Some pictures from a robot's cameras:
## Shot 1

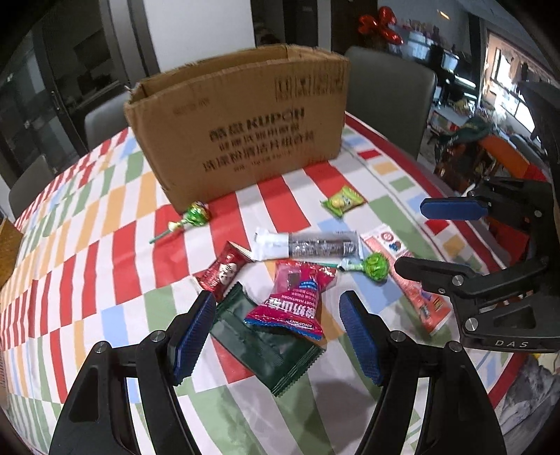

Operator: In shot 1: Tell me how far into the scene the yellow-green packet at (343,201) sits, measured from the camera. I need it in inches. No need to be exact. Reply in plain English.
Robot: Depth: 9 in.
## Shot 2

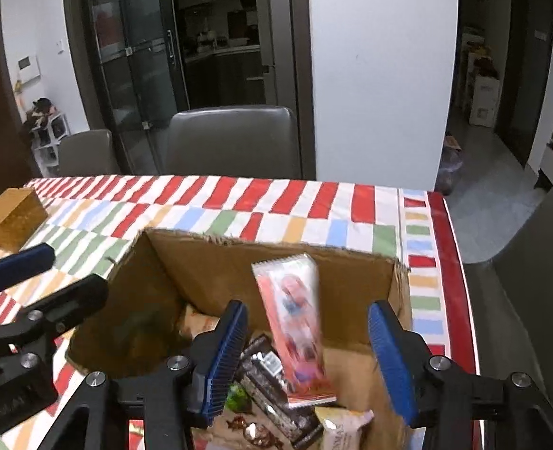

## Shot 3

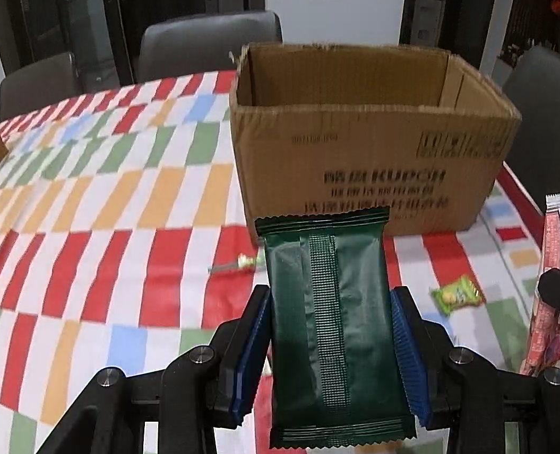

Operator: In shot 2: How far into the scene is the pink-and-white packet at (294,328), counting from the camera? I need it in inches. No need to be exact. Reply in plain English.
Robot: About 8 in from the camera.
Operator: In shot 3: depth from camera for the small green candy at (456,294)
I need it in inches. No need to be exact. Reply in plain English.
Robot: It's 10 in away.
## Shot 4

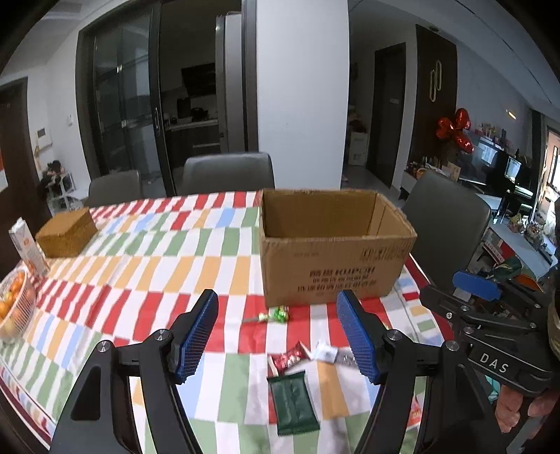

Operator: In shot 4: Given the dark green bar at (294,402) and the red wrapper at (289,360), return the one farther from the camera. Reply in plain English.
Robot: Farther: the red wrapper
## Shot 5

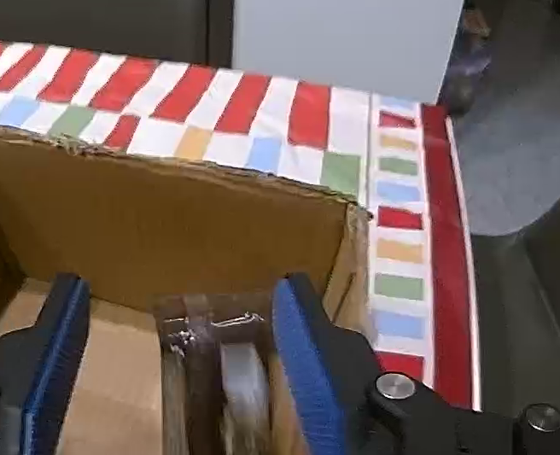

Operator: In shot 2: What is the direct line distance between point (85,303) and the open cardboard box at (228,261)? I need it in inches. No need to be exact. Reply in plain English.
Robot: The distance is about 6 in.
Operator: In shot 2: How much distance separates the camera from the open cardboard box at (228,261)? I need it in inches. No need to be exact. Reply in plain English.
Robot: 10 in, roughly.
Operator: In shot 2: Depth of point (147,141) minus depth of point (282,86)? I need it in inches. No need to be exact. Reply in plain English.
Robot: Point (147,141) sits 15 in further back.
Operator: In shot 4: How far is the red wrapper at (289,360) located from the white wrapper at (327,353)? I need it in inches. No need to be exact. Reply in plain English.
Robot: Around 2 in.
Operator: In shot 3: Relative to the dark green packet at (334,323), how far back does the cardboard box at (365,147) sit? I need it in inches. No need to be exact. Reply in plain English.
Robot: About 5 in further away.
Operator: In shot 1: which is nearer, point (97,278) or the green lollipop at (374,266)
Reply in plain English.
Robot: That's the green lollipop at (374,266).
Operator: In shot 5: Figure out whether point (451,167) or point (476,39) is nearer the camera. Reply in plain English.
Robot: Point (451,167) sits closer.
